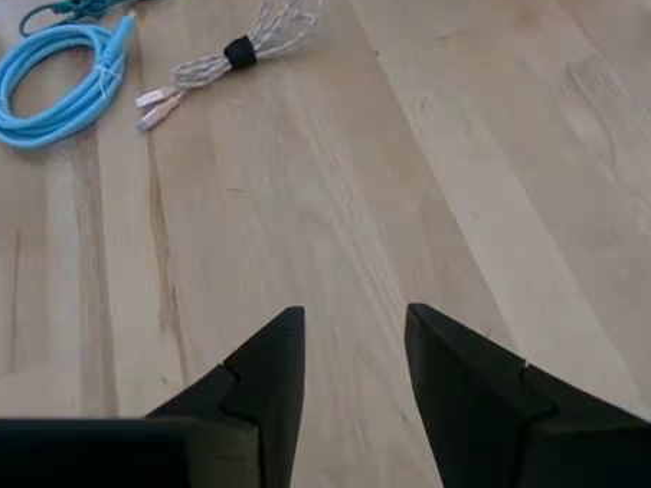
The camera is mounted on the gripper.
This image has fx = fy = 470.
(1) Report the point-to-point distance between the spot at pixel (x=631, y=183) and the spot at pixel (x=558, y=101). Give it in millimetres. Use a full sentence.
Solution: A straight line from the spot at pixel (x=631, y=183) to the spot at pixel (x=558, y=101) would be 73mm long.
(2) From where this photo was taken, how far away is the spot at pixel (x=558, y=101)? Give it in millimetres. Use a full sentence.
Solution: In this image, the depth of the spot at pixel (x=558, y=101) is roughly 320mm.
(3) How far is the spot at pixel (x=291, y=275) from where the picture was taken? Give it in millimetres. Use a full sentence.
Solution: From the viewpoint of this photo, the spot at pixel (x=291, y=275) is 299mm away.
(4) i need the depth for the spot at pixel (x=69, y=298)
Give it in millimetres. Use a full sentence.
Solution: As far as I can tell, the spot at pixel (x=69, y=298) is 318mm from the camera.
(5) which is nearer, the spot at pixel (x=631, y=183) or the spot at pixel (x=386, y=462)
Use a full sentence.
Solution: Of the spot at pixel (x=631, y=183) and the spot at pixel (x=386, y=462), the lower depth value goes to the spot at pixel (x=386, y=462).
